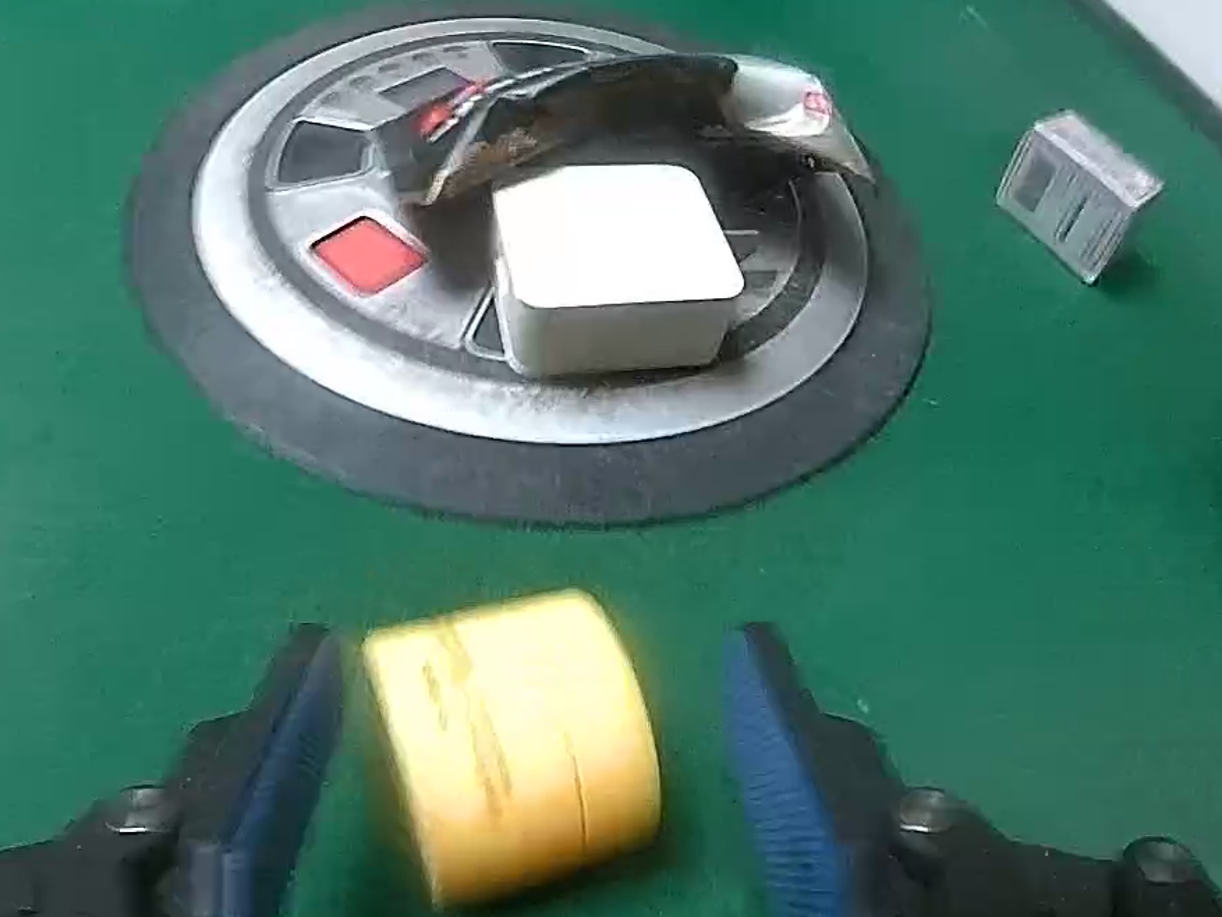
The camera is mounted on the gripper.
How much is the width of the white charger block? 0.052 metres
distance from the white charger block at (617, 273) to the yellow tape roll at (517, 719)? ~0.098 metres
